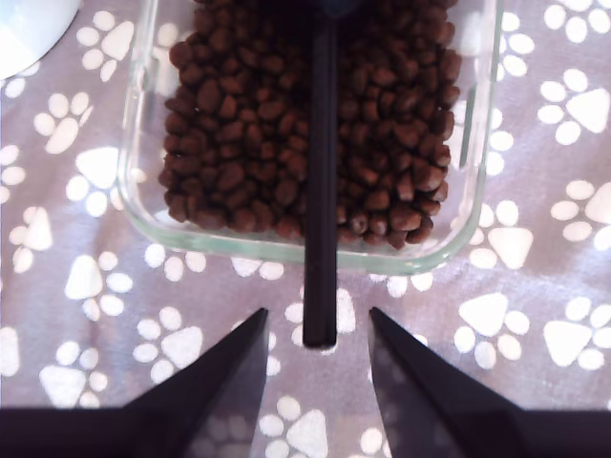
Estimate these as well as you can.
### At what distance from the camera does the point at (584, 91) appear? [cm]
19.3 centimeters

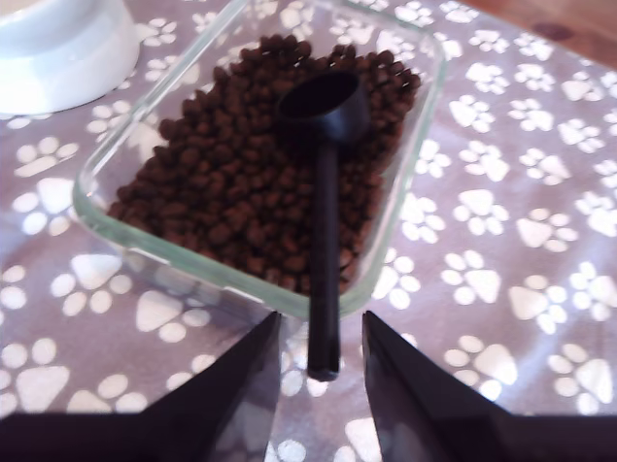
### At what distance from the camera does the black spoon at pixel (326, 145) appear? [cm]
20.0 centimeters

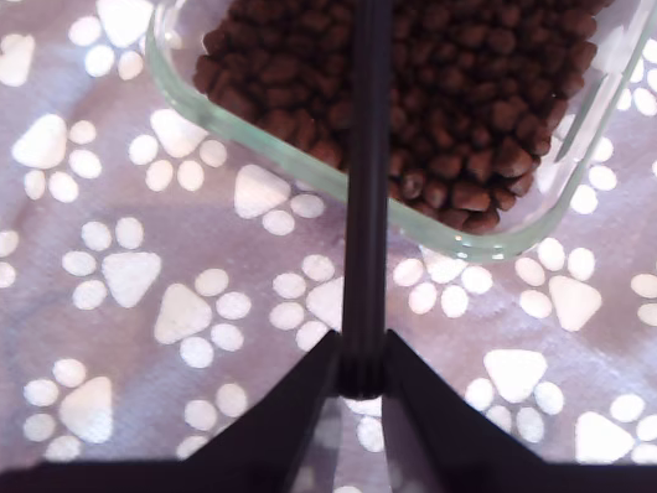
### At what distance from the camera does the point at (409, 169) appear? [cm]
15.6 centimeters

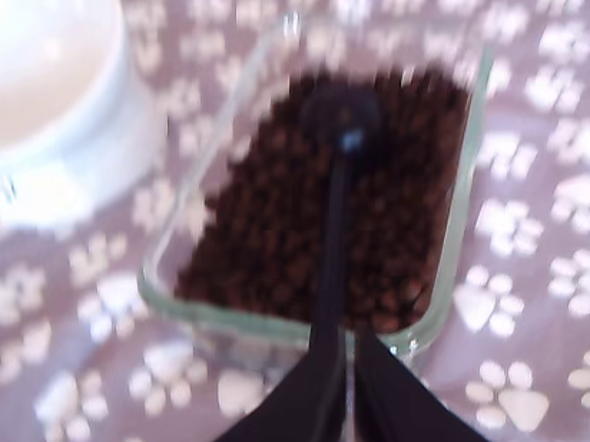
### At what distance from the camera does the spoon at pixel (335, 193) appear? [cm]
26.5 centimeters

